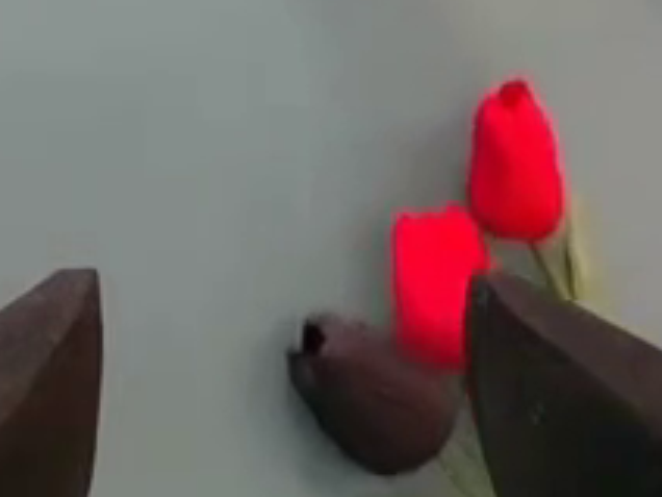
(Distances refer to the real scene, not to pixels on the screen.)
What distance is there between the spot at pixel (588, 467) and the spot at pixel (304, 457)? Roughly 19.9 cm.
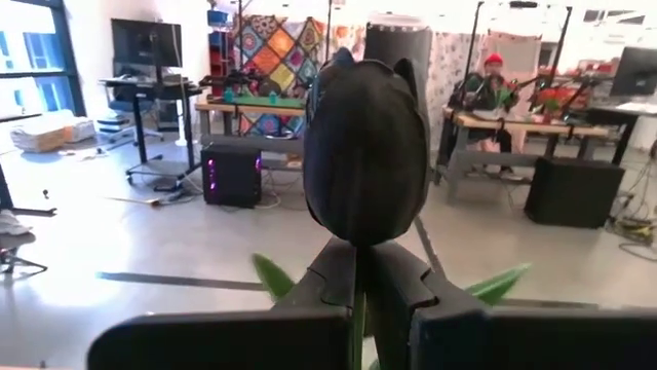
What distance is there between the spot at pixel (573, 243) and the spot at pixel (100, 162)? Roughly 486.1 cm.
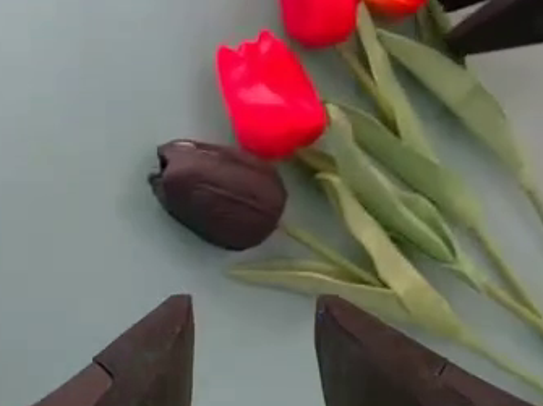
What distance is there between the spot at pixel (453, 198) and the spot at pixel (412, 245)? Roughly 3.1 cm.
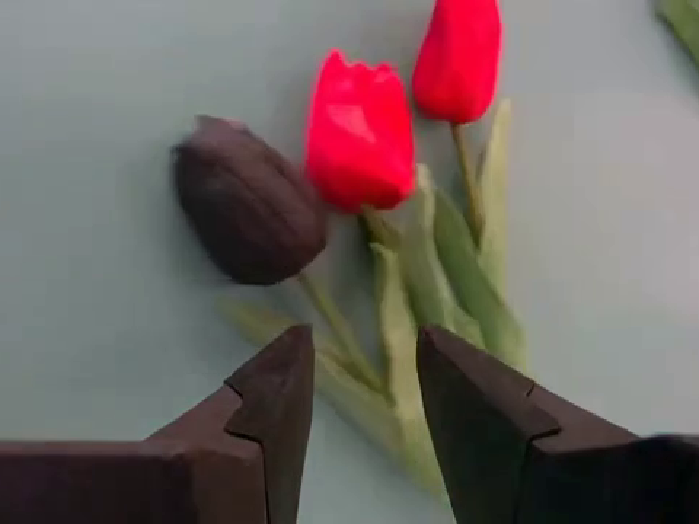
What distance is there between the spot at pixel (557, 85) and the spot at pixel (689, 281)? Roughly 14.4 cm.
